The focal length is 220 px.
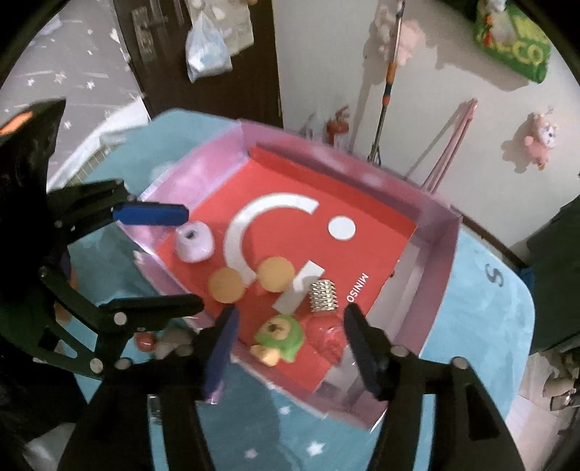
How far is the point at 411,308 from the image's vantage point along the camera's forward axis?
0.665ft

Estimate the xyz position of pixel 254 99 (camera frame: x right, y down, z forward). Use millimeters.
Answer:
(-206, -867, 1039)

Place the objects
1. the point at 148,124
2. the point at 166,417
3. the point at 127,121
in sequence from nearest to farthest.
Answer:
1. the point at 166,417
2. the point at 148,124
3. the point at 127,121

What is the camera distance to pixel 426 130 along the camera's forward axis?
0.827 meters

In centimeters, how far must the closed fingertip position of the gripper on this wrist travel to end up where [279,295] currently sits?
10.1

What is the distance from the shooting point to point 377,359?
2.82 inches

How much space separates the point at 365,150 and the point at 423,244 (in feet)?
3.746

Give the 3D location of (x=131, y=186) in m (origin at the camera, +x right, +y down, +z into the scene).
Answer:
(-0.310, -0.128, 0.337)

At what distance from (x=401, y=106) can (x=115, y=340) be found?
1226mm

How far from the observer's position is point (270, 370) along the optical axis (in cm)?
17.9

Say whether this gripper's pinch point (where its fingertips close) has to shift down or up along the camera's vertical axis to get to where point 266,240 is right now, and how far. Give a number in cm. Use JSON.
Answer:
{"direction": "up", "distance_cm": 5.0}

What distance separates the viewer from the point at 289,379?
0.592 feet

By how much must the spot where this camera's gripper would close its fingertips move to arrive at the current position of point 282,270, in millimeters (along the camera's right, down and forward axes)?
(-9, -17, 94)

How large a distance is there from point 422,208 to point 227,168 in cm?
27.3

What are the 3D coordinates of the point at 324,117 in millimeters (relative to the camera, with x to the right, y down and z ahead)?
(203, -804, 1149)

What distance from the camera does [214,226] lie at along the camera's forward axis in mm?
274

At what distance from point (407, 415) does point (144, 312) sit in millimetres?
118

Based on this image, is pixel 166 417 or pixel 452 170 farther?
pixel 452 170

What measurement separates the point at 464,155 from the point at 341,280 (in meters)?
1.102

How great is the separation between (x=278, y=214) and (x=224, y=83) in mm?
980

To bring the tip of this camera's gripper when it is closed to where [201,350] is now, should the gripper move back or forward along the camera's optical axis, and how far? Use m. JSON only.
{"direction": "back", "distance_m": 0.053}

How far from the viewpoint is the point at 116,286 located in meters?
0.243

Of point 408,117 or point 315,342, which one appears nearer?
point 315,342

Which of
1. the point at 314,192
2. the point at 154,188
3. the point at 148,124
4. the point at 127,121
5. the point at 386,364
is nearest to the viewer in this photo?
the point at 386,364

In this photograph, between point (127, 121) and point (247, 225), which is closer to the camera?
point (247, 225)

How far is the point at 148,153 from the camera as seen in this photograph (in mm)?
384

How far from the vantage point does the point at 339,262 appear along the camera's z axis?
0.241m
